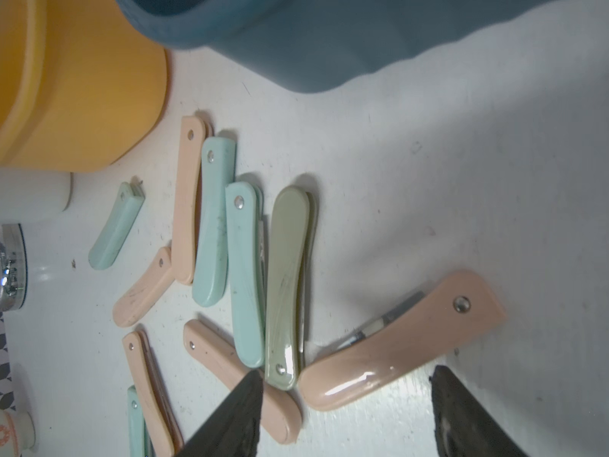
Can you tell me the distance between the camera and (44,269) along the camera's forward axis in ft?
1.068

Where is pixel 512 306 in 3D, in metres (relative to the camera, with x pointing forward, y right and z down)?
(0.080, 0.070, 0.024)

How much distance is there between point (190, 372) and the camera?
181 mm

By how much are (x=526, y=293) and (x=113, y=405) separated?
1.087 ft

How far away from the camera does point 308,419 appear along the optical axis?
12.7cm

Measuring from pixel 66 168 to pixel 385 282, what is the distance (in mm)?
245

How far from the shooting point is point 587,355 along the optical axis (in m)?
0.071

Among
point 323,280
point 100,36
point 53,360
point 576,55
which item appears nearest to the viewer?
point 576,55

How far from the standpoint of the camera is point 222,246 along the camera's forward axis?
0.505ft

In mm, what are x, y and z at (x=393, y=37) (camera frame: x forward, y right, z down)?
(90, 32, -63)

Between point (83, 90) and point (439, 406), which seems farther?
point (83, 90)

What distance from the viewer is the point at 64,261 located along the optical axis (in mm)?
294

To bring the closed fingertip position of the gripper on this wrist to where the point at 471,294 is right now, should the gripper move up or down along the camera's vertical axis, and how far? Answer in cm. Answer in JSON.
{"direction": "up", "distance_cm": 3.1}

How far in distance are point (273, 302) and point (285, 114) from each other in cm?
8.9

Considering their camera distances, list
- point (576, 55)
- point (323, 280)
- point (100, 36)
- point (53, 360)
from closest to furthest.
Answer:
point (576, 55)
point (323, 280)
point (100, 36)
point (53, 360)

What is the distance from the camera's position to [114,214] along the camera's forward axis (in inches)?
8.59

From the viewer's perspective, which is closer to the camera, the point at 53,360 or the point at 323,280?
the point at 323,280

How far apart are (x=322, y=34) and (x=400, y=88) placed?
38 mm

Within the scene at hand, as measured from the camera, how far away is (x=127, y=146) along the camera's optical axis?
19.9cm

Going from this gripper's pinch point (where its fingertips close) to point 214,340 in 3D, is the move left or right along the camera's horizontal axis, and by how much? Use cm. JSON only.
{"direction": "left", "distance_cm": 6.8}

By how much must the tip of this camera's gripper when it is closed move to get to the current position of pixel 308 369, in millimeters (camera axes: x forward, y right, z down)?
(28, -9, 10)

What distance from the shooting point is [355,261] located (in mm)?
111

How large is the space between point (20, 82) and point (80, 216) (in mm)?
176

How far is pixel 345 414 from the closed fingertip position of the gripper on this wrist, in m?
0.036

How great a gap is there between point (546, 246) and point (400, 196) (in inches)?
1.92

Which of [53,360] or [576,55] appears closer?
[576,55]

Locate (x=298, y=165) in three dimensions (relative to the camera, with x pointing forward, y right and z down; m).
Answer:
(0.129, -0.002, -0.029)
